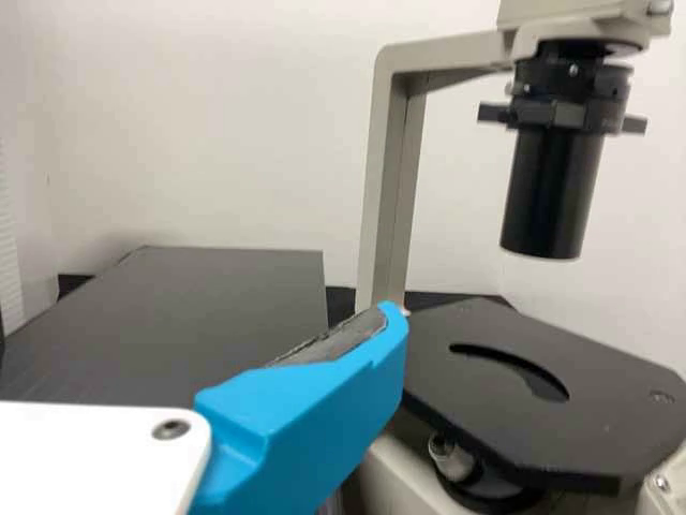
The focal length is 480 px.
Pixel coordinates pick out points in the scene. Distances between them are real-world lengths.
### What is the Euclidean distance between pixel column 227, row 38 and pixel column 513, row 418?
That's roughly 88.8 centimetres.

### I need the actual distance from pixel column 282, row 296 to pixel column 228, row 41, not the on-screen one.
About 62.8 centimetres, straight-line.

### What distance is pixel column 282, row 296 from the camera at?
Around 51.8 centimetres.

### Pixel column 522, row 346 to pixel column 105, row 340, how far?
It's about 32.2 centimetres.

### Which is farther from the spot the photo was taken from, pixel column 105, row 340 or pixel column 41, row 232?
Pixel column 41, row 232 lies farther out.

